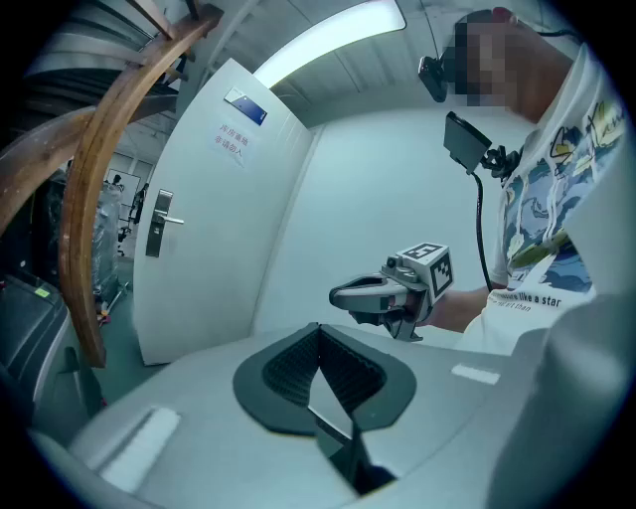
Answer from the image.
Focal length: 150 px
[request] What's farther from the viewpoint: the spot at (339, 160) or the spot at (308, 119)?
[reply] The spot at (308, 119) is more distant.
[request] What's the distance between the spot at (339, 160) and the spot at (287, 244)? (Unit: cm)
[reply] Around 70.7 cm.
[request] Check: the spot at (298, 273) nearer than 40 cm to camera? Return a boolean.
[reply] False
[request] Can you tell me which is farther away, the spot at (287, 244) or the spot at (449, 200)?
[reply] It would be the spot at (287, 244).
